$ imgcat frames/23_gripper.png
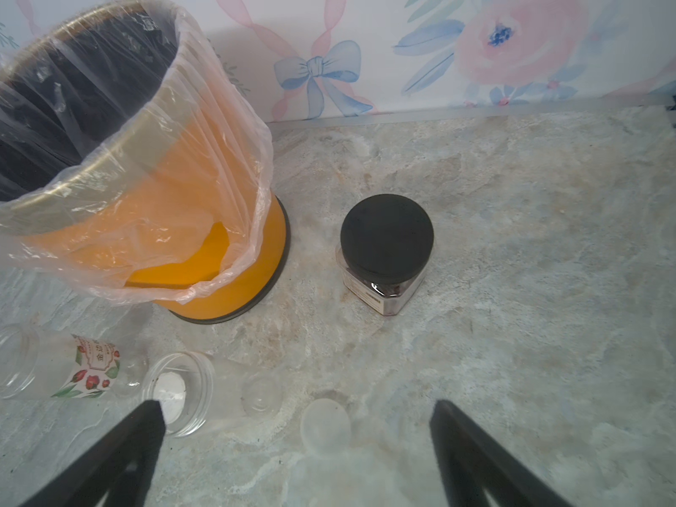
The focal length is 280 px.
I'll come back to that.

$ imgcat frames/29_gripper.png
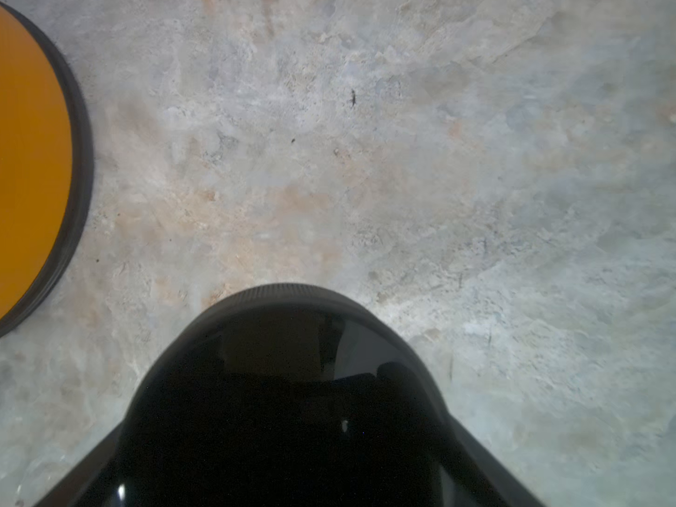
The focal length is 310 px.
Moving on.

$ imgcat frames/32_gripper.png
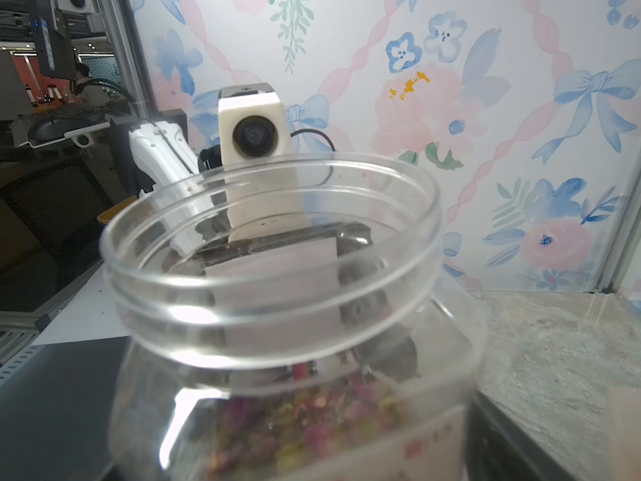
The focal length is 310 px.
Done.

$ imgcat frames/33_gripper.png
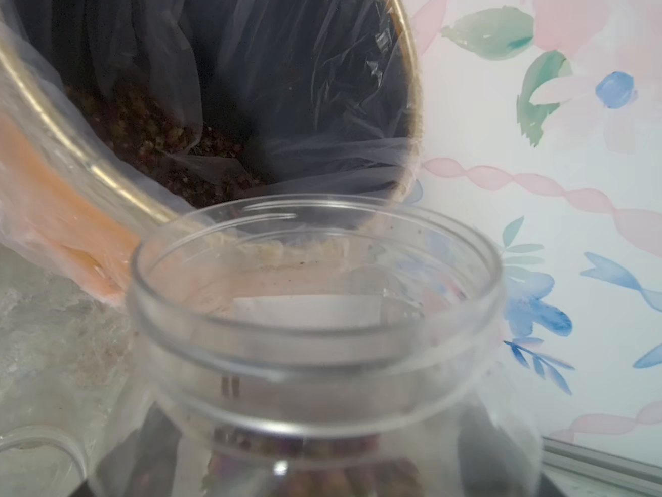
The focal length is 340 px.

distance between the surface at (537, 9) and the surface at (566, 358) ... 39.2 cm.
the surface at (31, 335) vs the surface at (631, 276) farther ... The surface at (631, 276).
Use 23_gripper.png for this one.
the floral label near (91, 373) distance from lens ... 29.7 cm.
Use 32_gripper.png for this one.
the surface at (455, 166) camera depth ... 64.7 cm.
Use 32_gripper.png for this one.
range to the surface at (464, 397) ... 8.9 cm.
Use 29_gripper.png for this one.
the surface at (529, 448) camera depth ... 18.7 cm.
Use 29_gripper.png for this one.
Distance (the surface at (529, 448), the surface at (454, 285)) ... 9.0 cm.
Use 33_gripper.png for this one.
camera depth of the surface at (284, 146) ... 31.7 cm.
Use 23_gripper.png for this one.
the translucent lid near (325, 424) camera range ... 33.3 cm.
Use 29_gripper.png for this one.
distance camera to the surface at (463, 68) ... 19.1 cm.
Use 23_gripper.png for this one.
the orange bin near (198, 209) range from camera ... 22.7 cm.
